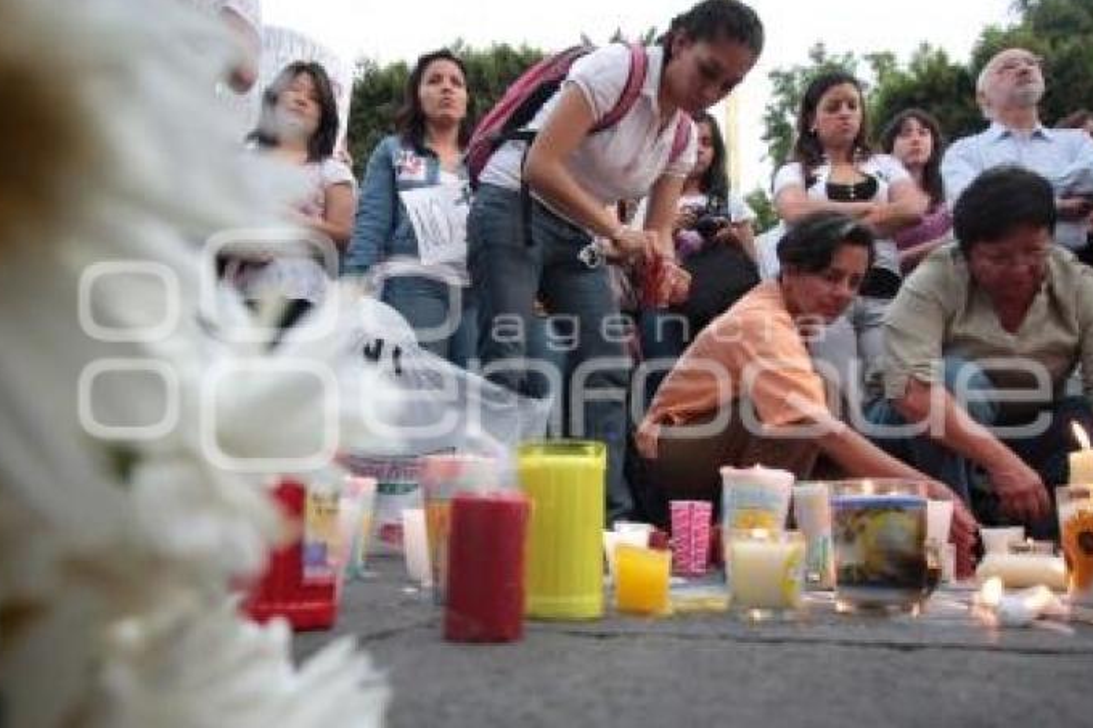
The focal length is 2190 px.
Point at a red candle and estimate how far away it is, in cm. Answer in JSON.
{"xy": [486, 568], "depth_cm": 149.0}
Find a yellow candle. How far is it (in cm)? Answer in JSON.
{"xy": [564, 527], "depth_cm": 160.3}
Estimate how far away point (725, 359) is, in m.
2.384
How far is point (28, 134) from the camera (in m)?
0.785
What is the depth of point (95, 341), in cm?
79.8
